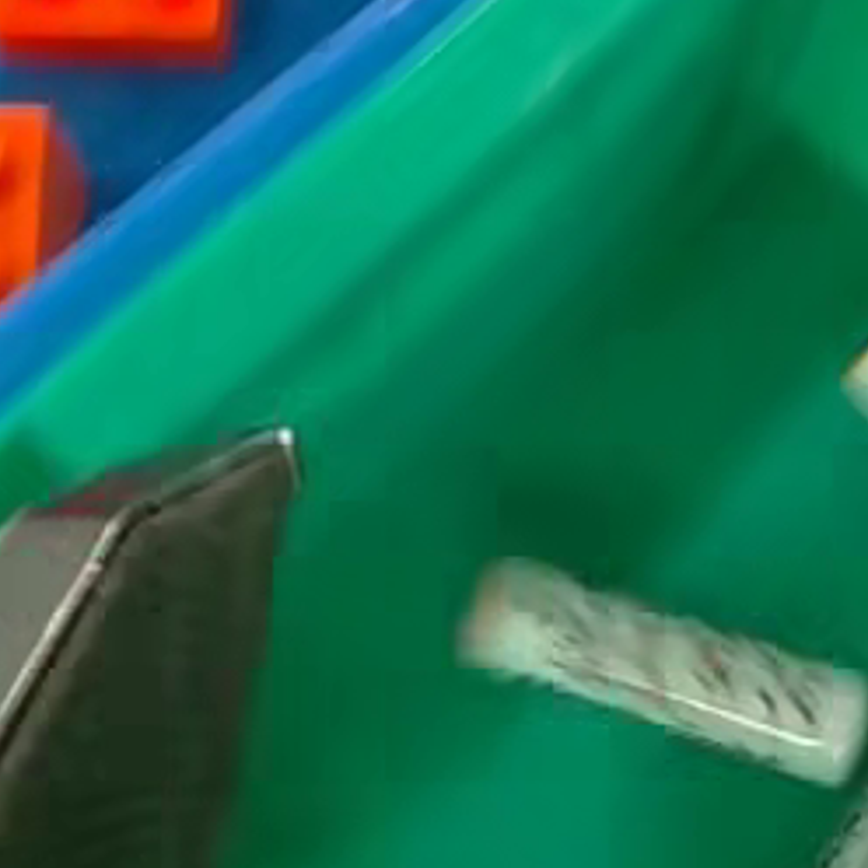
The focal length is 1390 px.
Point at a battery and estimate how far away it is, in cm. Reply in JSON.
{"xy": [754, 701], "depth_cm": 17.8}
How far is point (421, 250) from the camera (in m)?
0.122
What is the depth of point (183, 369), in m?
0.109
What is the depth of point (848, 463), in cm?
19.8
